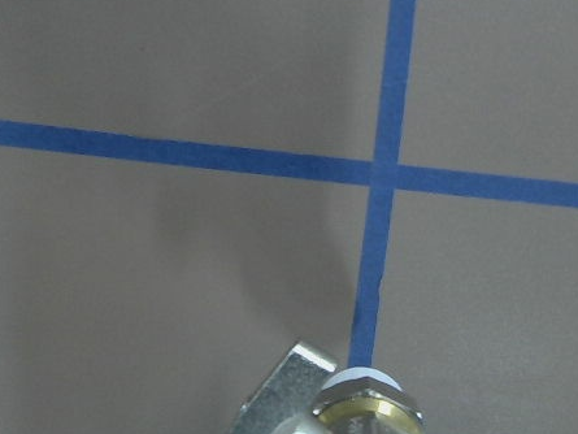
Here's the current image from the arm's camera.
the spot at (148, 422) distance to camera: 267 millimeters
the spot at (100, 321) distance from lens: 259 millimeters
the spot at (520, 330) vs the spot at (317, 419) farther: The spot at (520, 330)
